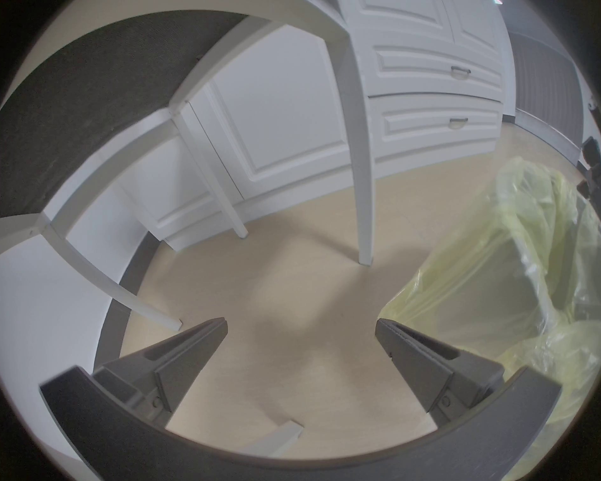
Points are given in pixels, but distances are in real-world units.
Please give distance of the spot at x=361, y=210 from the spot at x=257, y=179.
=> 0.328 metres
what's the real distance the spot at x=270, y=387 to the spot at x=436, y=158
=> 0.830 metres
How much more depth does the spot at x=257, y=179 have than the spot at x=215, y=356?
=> 0.172 metres
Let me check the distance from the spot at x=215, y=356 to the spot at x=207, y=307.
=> 0.127 metres
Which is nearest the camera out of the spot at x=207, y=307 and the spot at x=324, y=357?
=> the spot at x=324, y=357
